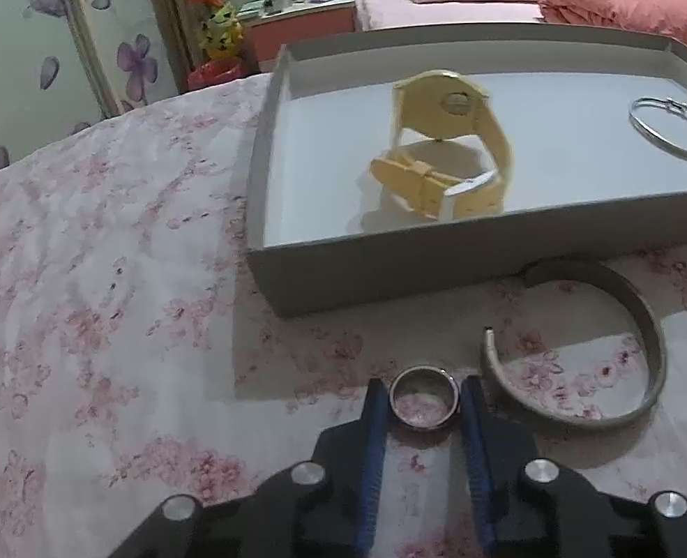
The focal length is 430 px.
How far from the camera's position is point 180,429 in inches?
5.18

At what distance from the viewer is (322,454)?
86 millimetres

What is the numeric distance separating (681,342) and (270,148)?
0.628 feet

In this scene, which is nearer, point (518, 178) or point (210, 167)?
point (518, 178)

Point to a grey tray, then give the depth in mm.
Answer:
[356,269], 136 mm

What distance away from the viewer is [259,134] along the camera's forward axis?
180 millimetres

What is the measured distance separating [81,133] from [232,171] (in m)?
0.23

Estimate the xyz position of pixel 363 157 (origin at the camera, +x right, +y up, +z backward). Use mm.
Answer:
(9, 61, -210)

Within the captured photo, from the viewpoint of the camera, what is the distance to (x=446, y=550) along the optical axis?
9.4 centimetres

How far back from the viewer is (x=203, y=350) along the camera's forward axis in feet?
0.49

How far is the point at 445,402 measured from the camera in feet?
0.40

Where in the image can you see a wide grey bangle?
[593, 363]

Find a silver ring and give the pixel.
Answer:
(424, 406)

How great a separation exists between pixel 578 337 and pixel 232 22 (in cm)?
199.6

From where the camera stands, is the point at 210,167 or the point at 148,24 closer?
the point at 210,167

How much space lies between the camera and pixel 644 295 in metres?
0.13

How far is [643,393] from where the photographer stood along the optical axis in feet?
0.36

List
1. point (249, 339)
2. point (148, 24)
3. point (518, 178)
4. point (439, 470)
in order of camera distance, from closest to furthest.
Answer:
point (439, 470) → point (249, 339) → point (518, 178) → point (148, 24)

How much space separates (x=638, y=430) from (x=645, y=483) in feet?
0.06

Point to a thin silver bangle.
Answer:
(675, 127)

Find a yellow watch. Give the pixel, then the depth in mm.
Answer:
(447, 161), 198 mm

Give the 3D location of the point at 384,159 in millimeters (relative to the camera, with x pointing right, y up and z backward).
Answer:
(16, 48, -168)
